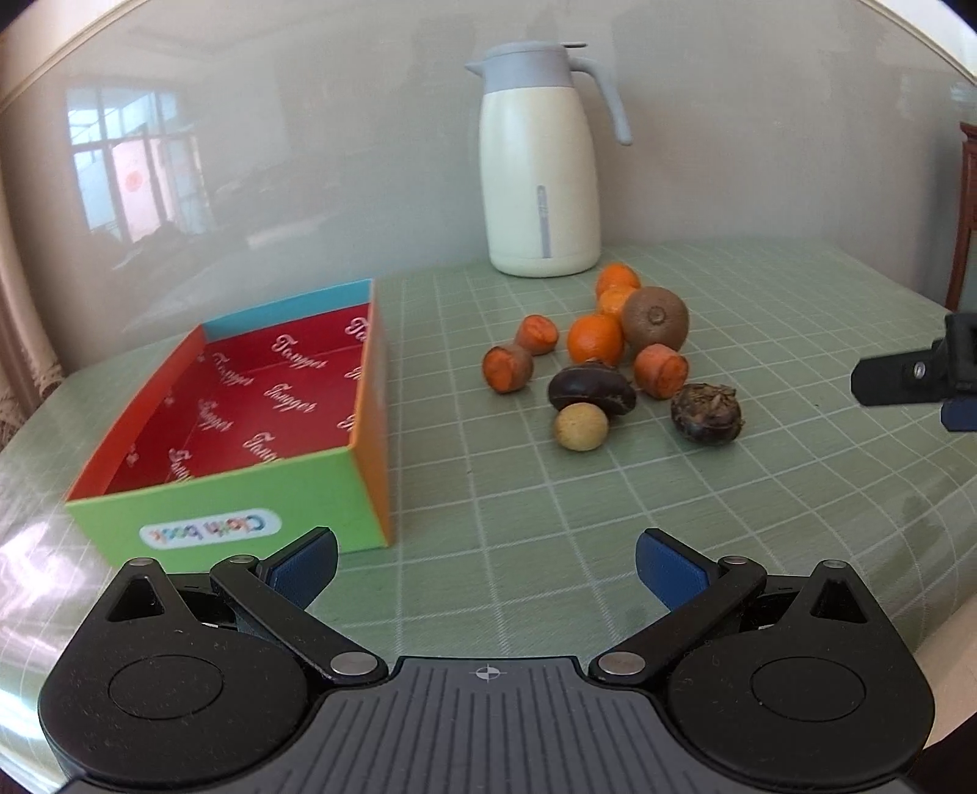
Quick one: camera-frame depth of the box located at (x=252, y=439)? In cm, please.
28.0 cm
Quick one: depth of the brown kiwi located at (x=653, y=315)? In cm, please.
26.7 cm
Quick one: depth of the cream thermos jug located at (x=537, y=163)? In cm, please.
40.5 cm
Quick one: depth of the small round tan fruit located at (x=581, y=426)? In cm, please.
22.7 cm
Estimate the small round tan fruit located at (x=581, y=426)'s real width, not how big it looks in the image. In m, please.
0.028 m
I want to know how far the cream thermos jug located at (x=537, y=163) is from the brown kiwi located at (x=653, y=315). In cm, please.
24.2 cm
